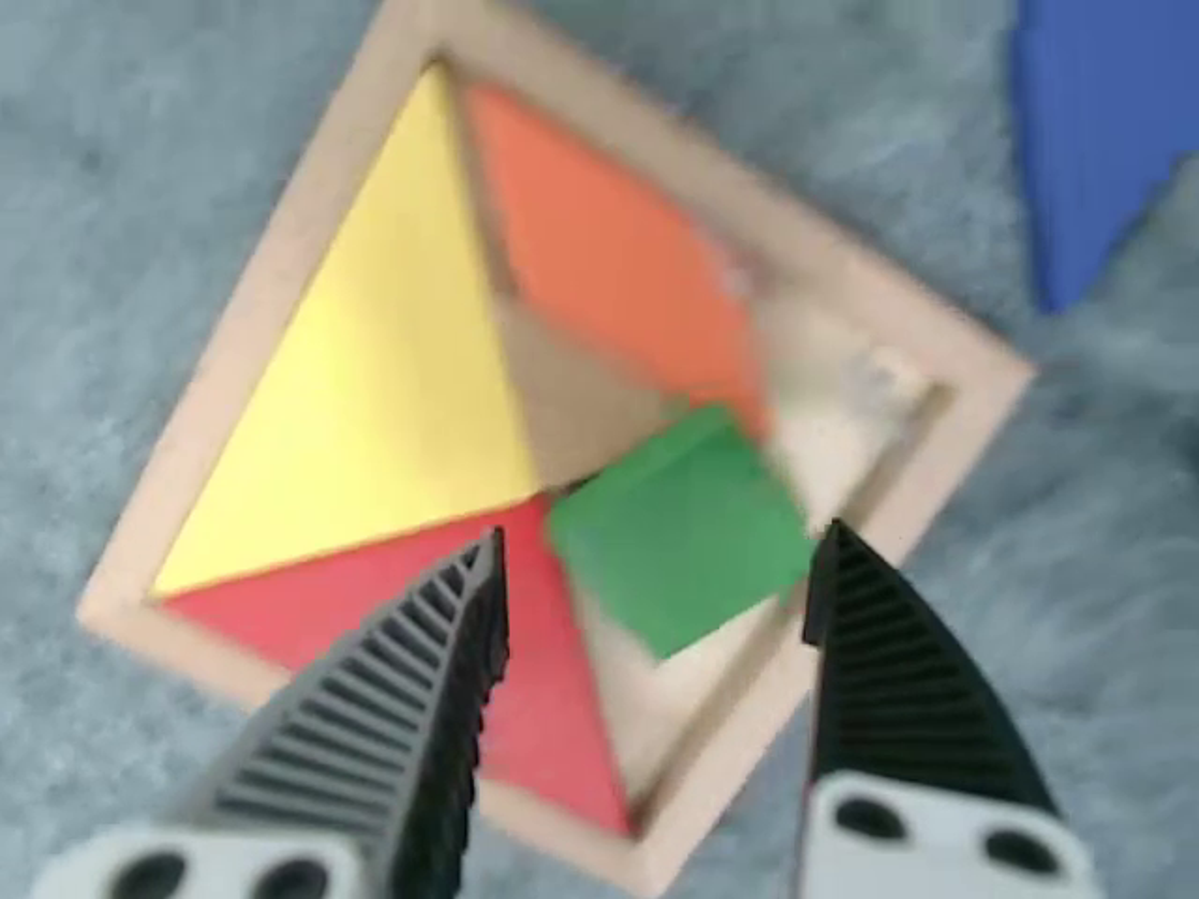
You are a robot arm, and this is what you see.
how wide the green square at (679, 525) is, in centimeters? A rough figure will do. I'd say 4 centimeters.
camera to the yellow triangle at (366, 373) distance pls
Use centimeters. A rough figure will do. 14 centimeters from the camera.
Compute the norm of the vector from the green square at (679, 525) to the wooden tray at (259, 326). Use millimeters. approx 76 millimeters
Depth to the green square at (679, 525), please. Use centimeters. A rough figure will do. I'd estimate 14 centimeters.
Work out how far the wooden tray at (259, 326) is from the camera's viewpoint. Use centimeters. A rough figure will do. Roughly 14 centimeters.
